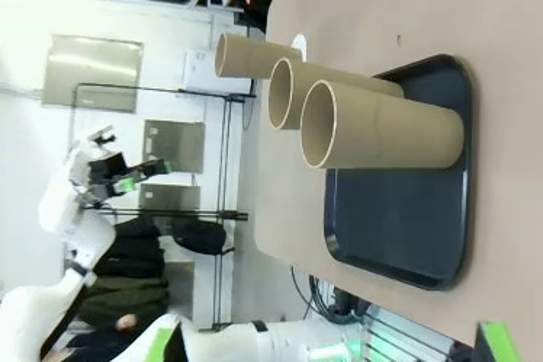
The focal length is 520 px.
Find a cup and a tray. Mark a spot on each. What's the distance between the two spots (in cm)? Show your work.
Cup: pixel (354, 127), depth: about 47.8 cm
Tray: pixel (397, 224), depth: about 65.7 cm
Gap in the image plane: about 12.0 cm
Depth gap = 65.7 - 47.8 = 17.9 cm
Straight-line distance = sqrt(gap in the image plane^2 + depth gap^2) = sqrt(12.0^2 + 17.9^2) = 21.6 cm
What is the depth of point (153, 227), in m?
4.005
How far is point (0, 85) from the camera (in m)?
3.622
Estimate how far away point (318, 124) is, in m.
0.545
